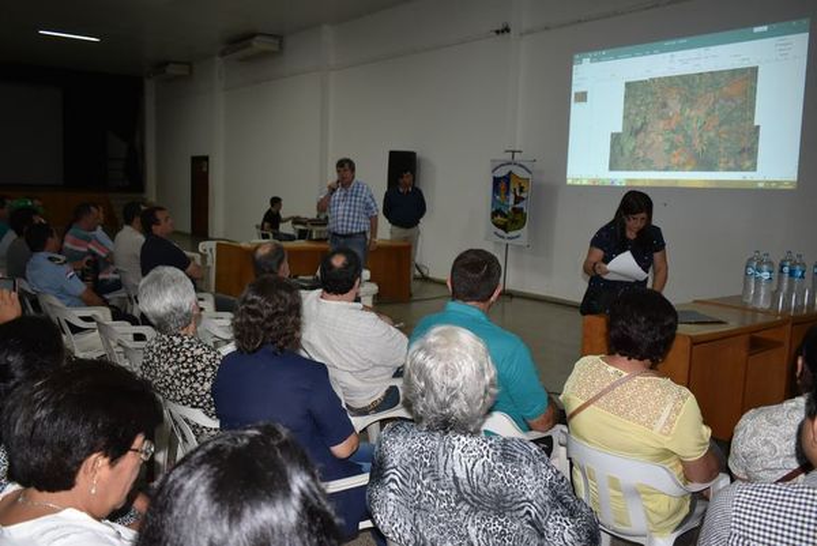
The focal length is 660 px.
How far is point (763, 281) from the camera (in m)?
3.811
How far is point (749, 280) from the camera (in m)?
3.879
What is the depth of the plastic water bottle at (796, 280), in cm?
381.1
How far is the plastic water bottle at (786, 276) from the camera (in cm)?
376.0
